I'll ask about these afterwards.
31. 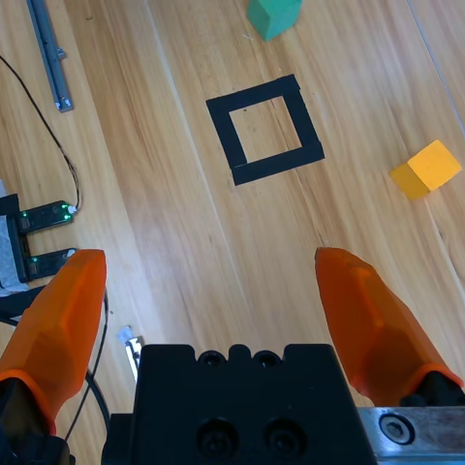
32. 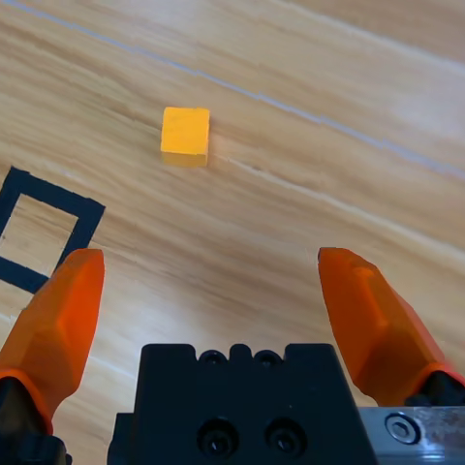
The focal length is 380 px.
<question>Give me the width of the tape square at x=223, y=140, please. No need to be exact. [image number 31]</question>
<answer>Maybe 10 cm.</answer>
